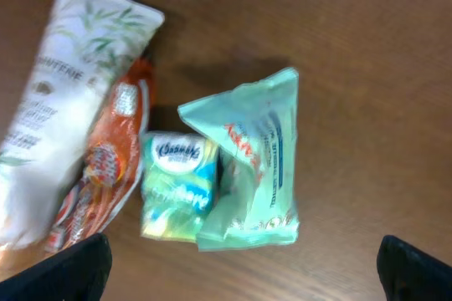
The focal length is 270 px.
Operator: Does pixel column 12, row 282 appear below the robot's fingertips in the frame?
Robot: yep
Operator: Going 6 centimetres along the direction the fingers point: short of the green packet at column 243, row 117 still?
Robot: yep
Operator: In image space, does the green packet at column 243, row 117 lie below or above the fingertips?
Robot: above
